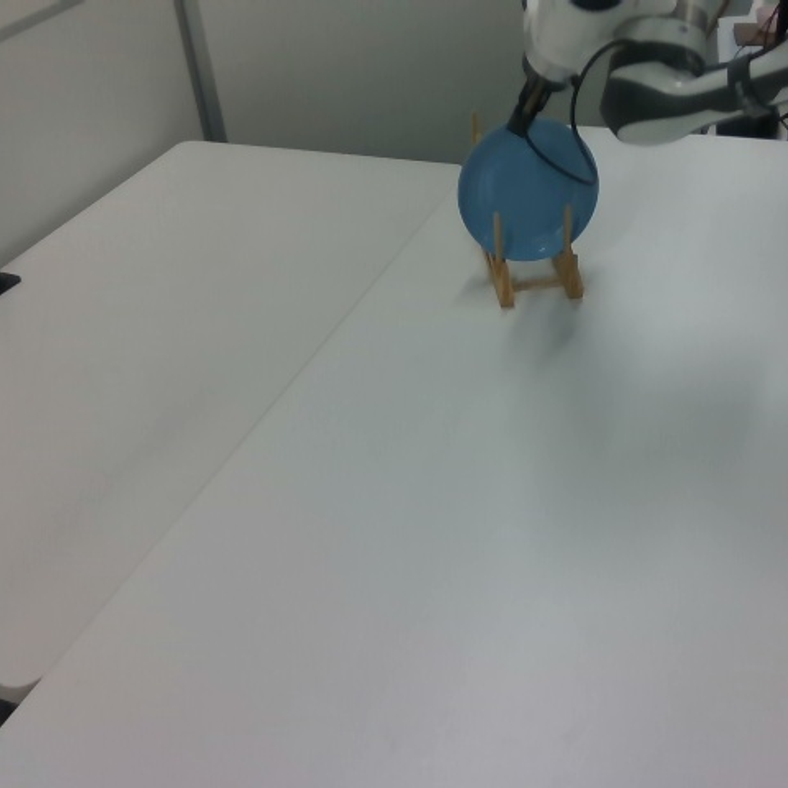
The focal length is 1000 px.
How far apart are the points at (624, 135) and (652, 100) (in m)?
0.051
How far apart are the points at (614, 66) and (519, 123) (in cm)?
21.6
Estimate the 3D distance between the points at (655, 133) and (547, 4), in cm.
17.2
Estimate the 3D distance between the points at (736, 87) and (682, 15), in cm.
11.1
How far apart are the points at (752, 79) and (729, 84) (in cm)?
2.3
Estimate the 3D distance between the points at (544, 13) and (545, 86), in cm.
15.7
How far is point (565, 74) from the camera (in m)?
1.124
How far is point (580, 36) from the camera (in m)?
1.020
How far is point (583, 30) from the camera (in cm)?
100.7
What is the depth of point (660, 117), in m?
1.020
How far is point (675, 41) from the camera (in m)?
1.019
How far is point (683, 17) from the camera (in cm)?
102.1
